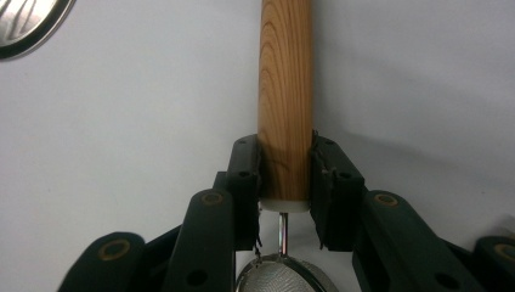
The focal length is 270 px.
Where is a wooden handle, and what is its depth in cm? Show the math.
Location: (284, 123)
Opposite edges: (259, 105), (311, 105)
Span in pixels = 311 - 259 = 52 px
True span ≈ 1.9 cm
Distance = focal length × true span / span in pixels = 270 × 1.9 / 52 = 9.9 cm
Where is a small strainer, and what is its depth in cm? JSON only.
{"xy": [273, 273], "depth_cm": 9.2}
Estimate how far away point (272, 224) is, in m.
0.101
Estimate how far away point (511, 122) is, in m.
0.095
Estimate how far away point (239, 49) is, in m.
0.125
